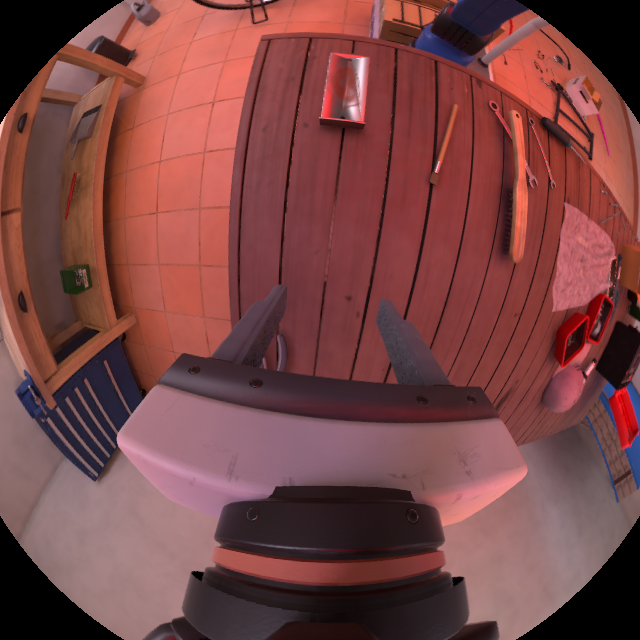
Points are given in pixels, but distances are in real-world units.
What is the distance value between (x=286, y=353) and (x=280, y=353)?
0.010 metres

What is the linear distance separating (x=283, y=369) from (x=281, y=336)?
0.066 metres

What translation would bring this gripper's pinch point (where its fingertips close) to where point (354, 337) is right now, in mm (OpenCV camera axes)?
(45, 44, 161)

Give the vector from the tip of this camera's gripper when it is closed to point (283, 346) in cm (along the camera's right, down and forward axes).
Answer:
(-7.2, 5.8, 15.9)

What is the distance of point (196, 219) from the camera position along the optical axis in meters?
0.944

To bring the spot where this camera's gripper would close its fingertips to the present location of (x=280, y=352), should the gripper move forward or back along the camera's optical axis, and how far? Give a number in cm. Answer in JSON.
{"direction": "forward", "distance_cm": 16.5}

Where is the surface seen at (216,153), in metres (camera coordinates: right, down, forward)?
(-0.497, -0.799, 0.799)

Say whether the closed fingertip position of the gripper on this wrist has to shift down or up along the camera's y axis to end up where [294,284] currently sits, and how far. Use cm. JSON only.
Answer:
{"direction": "up", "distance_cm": 3.8}

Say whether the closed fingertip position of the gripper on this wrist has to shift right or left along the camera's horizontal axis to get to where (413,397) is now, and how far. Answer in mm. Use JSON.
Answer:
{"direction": "right", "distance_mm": 22}

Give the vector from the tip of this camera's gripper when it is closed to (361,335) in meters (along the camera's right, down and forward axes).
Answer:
(0.057, 0.040, 0.161)

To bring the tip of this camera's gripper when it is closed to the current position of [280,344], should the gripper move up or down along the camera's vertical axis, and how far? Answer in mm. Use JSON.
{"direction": "down", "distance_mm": 55}

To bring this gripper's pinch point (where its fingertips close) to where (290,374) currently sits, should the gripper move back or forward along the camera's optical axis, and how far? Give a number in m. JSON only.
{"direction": "back", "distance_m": 0.129}

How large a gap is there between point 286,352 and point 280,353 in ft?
0.034

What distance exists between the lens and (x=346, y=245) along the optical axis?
0.306 metres

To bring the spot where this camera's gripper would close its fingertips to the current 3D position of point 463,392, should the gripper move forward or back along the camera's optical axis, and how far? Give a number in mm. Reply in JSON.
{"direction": "back", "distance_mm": 131}

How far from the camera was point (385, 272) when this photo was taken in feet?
1.048

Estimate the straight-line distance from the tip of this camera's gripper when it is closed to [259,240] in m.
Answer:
0.173

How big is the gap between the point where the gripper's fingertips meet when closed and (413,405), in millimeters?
146

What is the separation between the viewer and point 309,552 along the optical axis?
24 millimetres

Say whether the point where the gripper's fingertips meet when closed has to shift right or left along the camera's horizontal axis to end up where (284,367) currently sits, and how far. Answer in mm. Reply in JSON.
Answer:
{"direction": "left", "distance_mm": 74}
